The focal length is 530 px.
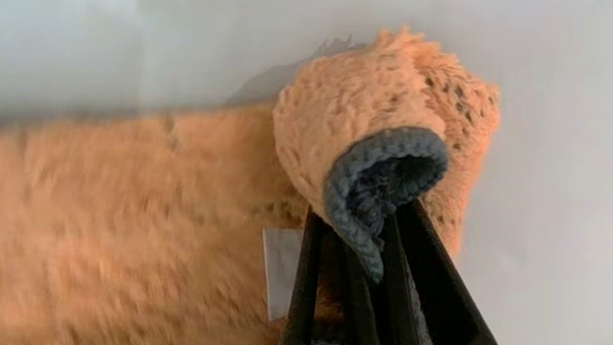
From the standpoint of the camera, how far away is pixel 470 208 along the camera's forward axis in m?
0.13

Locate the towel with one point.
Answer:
[44, 255]

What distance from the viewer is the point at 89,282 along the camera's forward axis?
0.393 feet

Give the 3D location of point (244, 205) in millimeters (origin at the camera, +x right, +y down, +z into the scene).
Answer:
(-14, 8, 123)

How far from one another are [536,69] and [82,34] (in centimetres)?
10.5

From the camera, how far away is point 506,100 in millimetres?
127

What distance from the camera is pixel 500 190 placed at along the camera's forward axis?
131 millimetres

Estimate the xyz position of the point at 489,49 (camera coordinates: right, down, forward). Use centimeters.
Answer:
(4.3, -2.9, 12.4)

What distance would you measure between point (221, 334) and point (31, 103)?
0.224ft

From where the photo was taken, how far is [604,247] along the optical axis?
134 mm

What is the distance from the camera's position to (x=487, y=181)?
131 millimetres

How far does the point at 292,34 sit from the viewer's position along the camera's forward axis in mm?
119

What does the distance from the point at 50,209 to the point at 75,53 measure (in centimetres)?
3.4

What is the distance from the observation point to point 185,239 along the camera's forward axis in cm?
12.2

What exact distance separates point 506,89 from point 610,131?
29mm
